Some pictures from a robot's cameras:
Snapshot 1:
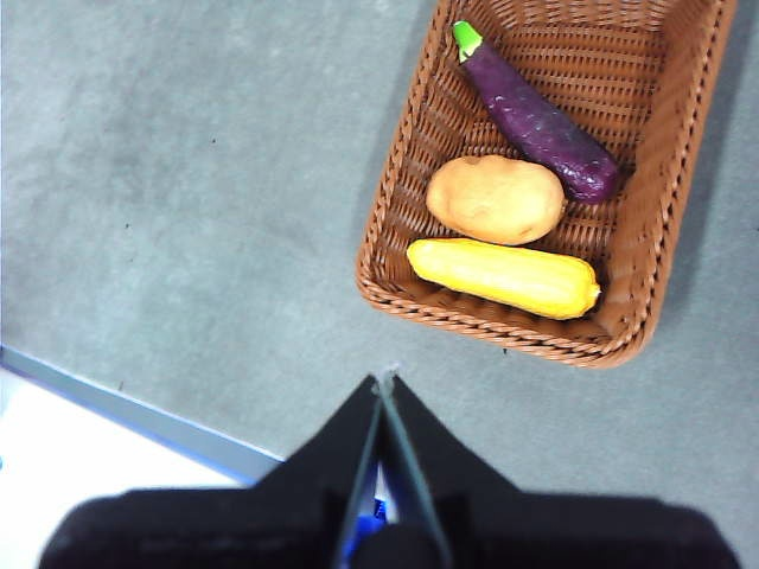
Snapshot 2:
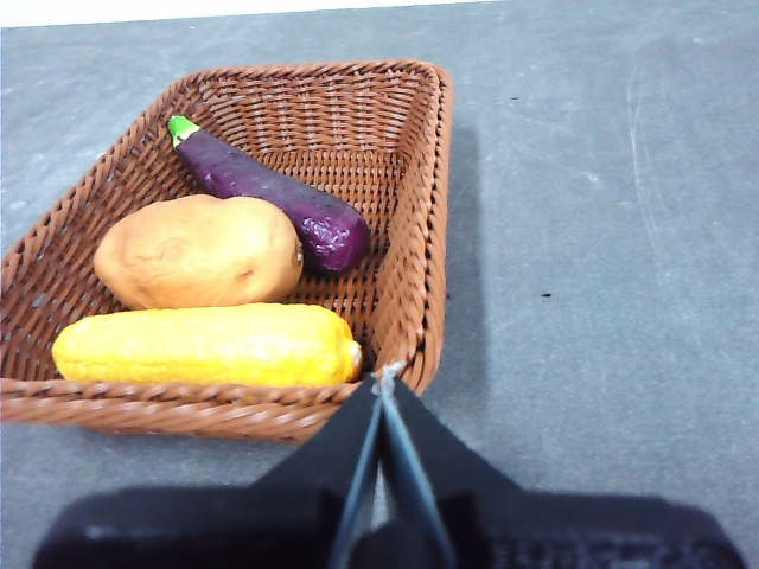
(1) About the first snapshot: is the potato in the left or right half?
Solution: right
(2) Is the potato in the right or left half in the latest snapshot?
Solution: left
